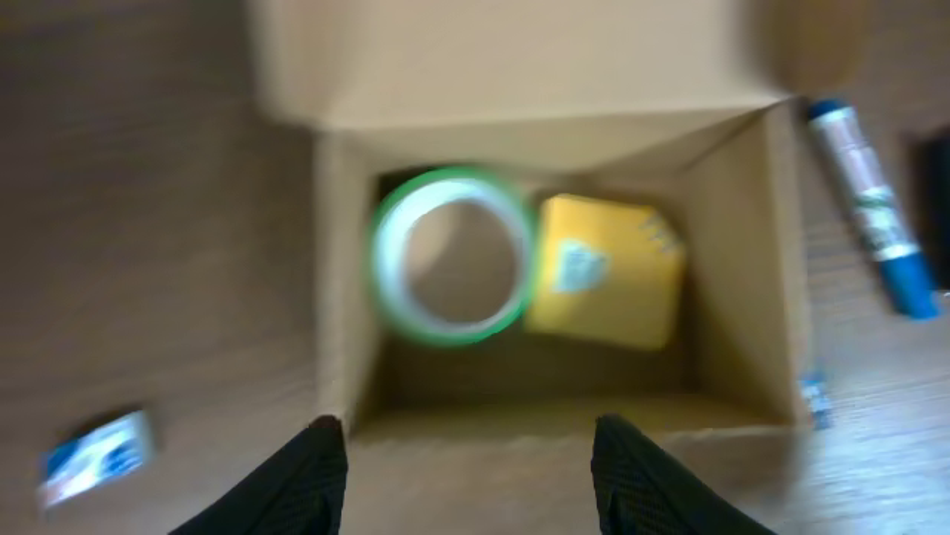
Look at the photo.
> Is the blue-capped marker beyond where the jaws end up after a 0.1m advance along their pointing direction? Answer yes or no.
yes
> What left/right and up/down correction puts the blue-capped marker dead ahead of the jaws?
right: 0.210m, up: 0.028m
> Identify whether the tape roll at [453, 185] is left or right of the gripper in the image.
left
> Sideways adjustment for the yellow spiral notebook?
right: 0.078m
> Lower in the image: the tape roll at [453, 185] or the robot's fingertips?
the robot's fingertips
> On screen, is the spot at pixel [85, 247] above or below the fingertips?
above
